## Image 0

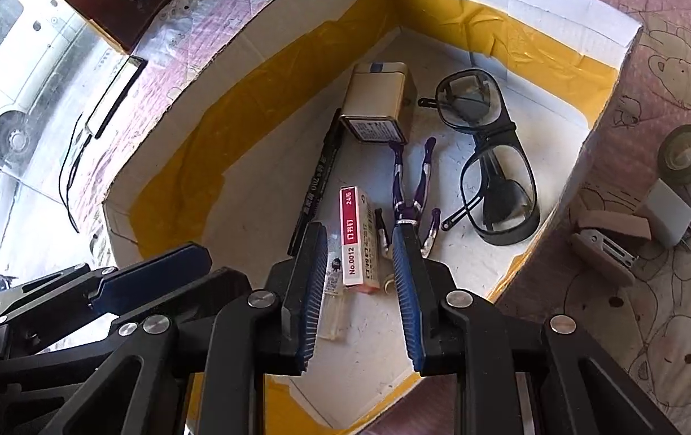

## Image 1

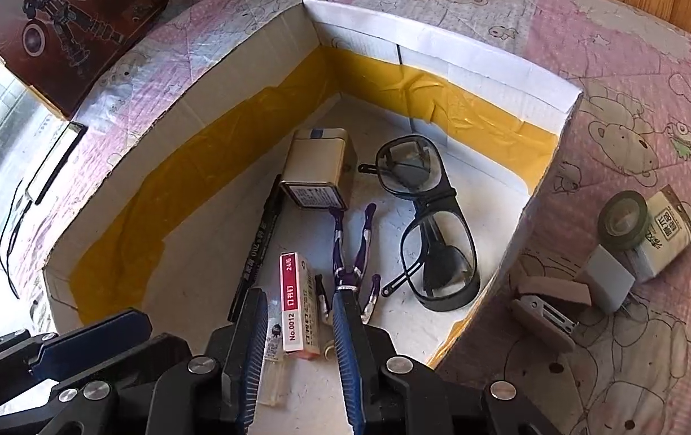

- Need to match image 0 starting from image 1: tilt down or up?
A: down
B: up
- A
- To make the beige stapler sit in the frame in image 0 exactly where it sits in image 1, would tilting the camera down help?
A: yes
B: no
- B
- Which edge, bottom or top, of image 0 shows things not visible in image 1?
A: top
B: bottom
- B
